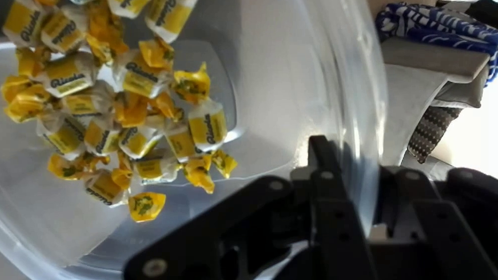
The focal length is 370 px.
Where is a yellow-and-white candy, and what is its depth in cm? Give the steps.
Pixel: (67, 76)
Edges: (43, 84), (95, 65)
Size in pixels = √((95 − 43)² + (84 − 65)²) = 55 px
True size ≈ 2.5 cm
Depth = focal length × true size / size in pixels = 370 × 2.5 / 55 = 16.8 cm
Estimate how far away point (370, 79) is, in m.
0.139
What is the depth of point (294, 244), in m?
0.127
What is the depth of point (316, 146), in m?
0.154
